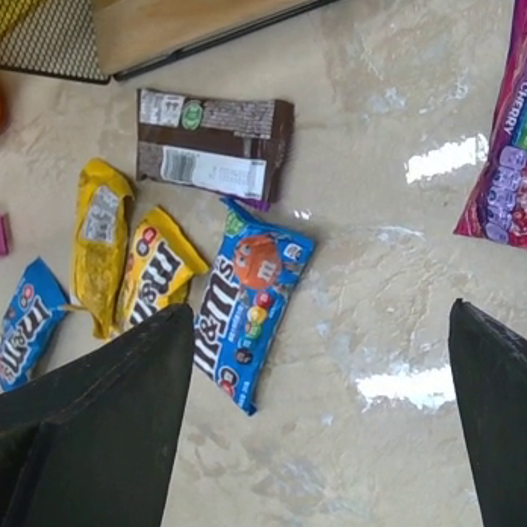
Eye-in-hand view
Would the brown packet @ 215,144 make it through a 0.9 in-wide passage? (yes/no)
no
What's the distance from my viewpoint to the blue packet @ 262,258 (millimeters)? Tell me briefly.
The blue packet @ 262,258 has a depth from the camera of 334 mm.
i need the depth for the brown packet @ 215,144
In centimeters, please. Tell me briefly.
Measured from the camera, the brown packet @ 215,144 is 35.0 cm away.
